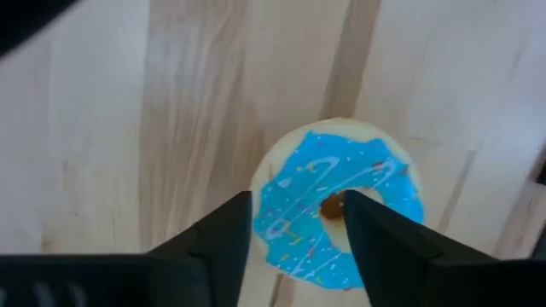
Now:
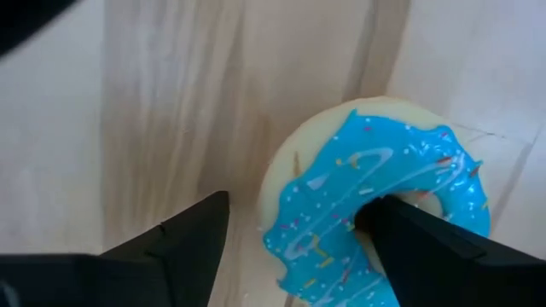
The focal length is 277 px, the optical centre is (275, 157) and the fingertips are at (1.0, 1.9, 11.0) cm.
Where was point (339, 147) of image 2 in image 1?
[299, 157]
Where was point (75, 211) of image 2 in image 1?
[119, 200]
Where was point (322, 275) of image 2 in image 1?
[294, 251]
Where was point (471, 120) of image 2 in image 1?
[422, 132]
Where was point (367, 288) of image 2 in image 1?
[329, 261]
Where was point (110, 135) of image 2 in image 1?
[146, 142]
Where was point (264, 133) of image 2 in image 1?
[259, 143]
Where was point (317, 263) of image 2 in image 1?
[290, 241]
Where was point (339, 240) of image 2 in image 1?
[305, 225]
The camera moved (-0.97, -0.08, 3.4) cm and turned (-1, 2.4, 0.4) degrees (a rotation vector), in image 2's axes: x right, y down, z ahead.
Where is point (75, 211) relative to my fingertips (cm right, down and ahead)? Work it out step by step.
Same point in image 1: (119, 200)
Lens distortion: small
With the camera's turn undone = (119, 200) rotated by (1, -2.4, -0.4) degrees = (104, 197)
Parallax in x = 104 - 75 = 29 px
Pixels from centre = 104 - 275 = -171 px
Depth = (focal length * move right - pixels from centre * move ahead) / parallax = (277 * (-0.97) - (-171) * 3.4) / 29 = (-268.69 - (-581.4)) / 29 = 312.71 / 29 = 10.8 cm
Right of the camera = (x - centre x) * depth / focal length = (75 - 275) * 10.8 / 277 = -7.8 cm
Down from the camera = (y - centre y) * depth / focal length = (211 - 157) * 10.8 / 277 = 2.1 cm
Offset = (right, down, depth) - fingertips = (-7.8, 2.1, 10.8) - (1.0, 1.9, 11.0) = (-8.8, 0.2, -0.2) cm
Would closing now pinch that exact spot? no
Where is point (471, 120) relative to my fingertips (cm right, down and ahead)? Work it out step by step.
Same point in image 1: (422, 132)
Lens distortion: small
With the camera's turn undone = (422, 132) rotated by (1, -2.4, -0.4) degrees = (407, 127)
Parallax in x = 407 - 471 = -64 px
Pixels from centre = 407 - 275 = 132 px
Depth = (focal length * move right - pixels from centre * move ahead) / parallax = (277 * (-0.97) - 132 * 3.4) / (-64) = (-268.69 - 448.8) / (-64) = -717.49 / (-64) = 11.2 cm
Right of the camera = (x - centre x) * depth / focal length = (471 - 275) * 11.2 / 277 = 7.9 cm
Down from the camera = (y - centre y) * depth / focal length = (120 - 157) * 11.2 / 277 = -1.5 cm
Offset = (right, down, depth) - fingertips = (7.9, -1.5, 11.2) - (1.0, 1.9, 11.0) = (6.9, -3.4, 0.2) cm
Would closing now pinch that exact spot? no
